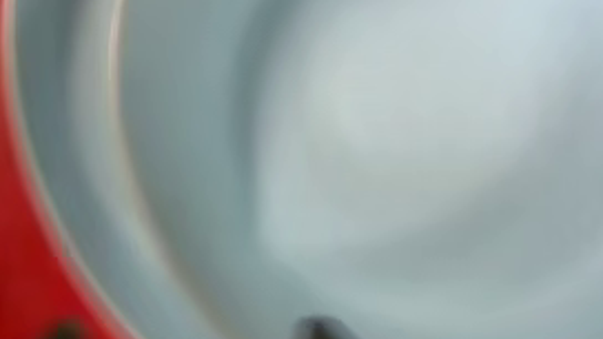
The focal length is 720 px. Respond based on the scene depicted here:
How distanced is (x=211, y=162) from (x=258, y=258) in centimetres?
2.2

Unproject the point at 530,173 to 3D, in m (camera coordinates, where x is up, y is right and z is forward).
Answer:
(0.000, 0.047, 0.159)

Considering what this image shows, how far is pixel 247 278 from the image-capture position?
0.15 m

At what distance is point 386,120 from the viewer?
0.517ft

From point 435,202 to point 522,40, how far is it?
0.04 metres

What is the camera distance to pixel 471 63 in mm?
159

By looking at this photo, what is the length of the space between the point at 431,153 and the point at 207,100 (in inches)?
1.92

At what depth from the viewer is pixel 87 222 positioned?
14.4cm

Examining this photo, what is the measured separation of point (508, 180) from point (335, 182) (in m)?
0.04

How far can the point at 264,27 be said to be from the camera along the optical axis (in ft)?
0.52

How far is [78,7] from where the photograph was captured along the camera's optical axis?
15.0 cm

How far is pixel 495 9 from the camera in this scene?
6.29 inches

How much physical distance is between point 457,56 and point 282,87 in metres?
0.04

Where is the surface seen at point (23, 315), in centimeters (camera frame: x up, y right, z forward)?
(-3.2, -6.1, 15.5)

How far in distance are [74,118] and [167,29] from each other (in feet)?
0.09

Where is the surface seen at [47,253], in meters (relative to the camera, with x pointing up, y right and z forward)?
(-0.019, -0.056, 0.156)

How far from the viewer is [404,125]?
0.518 ft

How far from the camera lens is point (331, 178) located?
156 millimetres
